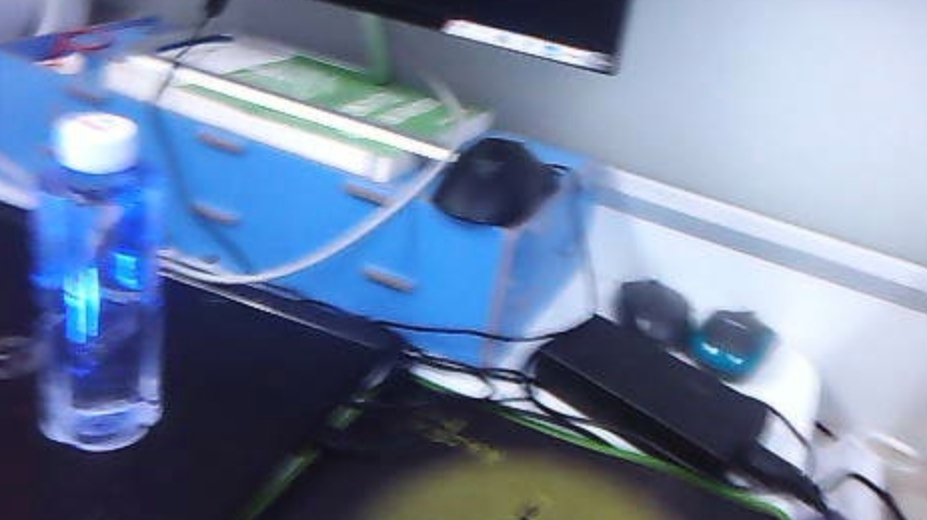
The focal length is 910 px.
Find: distance between gripper tips and the bottle located at column 97, row 285. Answer in mm. Leave out the unit.
425

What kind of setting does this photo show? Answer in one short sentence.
It shows a cluttered desk against a pale wall.

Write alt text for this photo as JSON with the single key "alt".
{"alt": "A blurry view of a cluttered desk with a clear bottle with a white cap, blue drawers, black cables and part of a screen."}

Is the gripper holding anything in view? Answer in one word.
No

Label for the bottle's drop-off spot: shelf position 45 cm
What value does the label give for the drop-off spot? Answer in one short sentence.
The label gives a shelf position of 45 cm.

